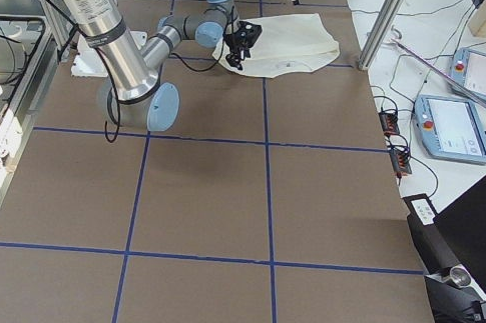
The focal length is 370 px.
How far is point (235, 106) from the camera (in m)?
1.330
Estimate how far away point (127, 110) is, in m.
0.857
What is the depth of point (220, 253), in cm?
102.1
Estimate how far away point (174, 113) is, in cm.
91.0
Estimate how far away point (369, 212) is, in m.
1.093
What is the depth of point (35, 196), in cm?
111.8
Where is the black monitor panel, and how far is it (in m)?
(481, 222), 0.861 m
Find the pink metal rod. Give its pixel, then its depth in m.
(456, 81), 1.502 m
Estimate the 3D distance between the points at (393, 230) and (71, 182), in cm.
96.3
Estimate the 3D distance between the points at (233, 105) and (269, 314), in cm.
70.4
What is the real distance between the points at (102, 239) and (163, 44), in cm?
59.5
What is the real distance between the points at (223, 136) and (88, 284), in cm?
61.5
